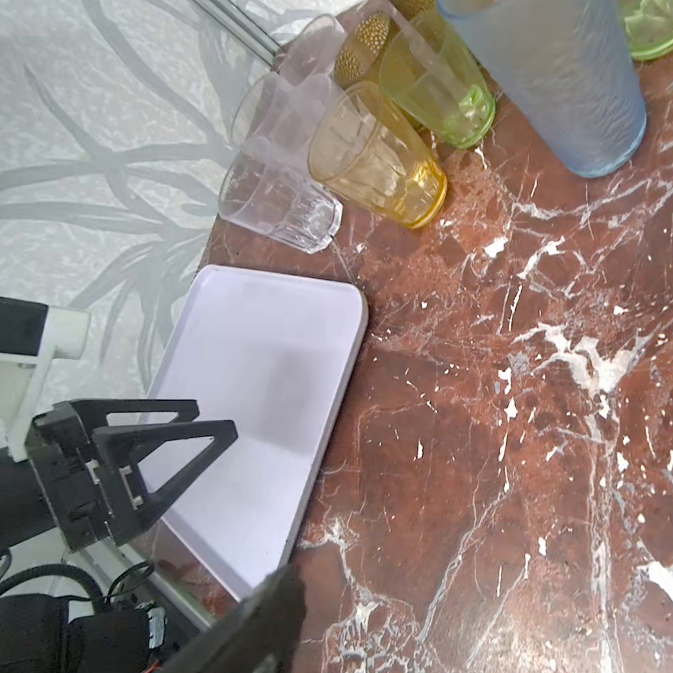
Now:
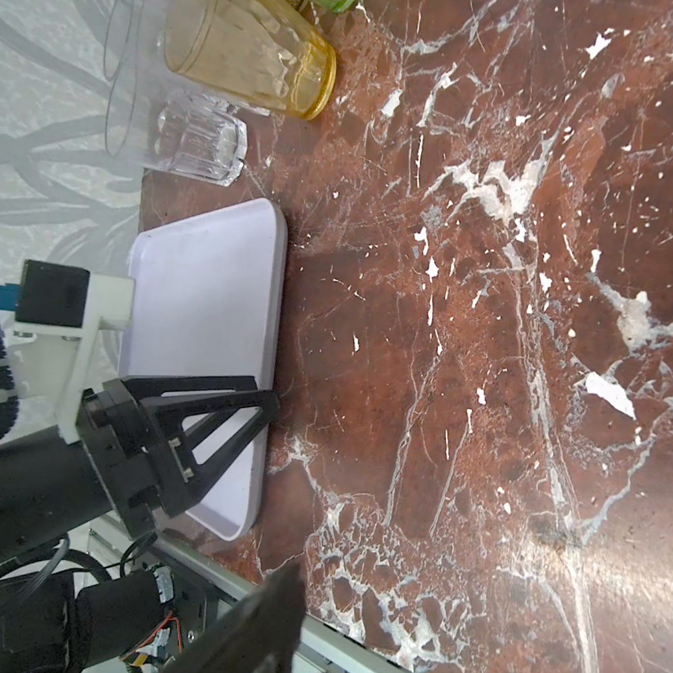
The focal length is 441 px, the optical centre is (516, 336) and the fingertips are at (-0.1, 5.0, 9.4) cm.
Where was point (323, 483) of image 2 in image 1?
[358, 576]
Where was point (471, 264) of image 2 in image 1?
[551, 420]
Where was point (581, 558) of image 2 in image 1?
out of view
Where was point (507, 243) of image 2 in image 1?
[589, 414]
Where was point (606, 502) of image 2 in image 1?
out of view
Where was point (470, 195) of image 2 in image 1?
[560, 357]
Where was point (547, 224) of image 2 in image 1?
[631, 411]
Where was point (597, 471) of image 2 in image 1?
[649, 657]
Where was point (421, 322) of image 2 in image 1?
[492, 455]
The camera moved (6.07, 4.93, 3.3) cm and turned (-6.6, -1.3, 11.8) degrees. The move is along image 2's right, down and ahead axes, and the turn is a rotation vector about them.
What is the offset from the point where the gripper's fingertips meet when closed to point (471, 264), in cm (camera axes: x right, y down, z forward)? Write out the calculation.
Same point in image 1: (551, 420)
Lens distortion: small
Without the rotation = (551, 420) rotated by (6.6, 1.3, -11.8) degrees = (572, 359)
Shift in x = 572 - 471 = 101 px
Pixels from centre = 572 - 516 = 56 px
Depth = (focal length * move right - pixels from centre * move ahead) / shift = (441 * 6.07 - 56 * 3.3) / 101 = (2676.87 - 184.8) / 101 = 2492.07 / 101 = 24.7 cm
Right of the camera: about -2.5 cm
Down from the camera: about -3.8 cm
From the fingertips = (right, down, depth) - fingertips = (-2.5, -3.8, 24.7) - (-0.1, 5.0, 9.4) = (-2.4, -8.8, 15.3) cm
Between the fingers? no
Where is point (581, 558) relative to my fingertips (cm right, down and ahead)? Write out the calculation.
Same point in image 1: out of view, so can't triangulate
Estimated depth: about 19.6 cm
Right of the camera: about 2.9 cm
Down from the camera: about 9.3 cm
From the fingertips = (right, down, depth) - fingertips = (2.9, 9.3, 19.6) - (-0.1, 5.0, 9.4) = (3.0, 4.3, 10.2) cm
Between the fingers? no
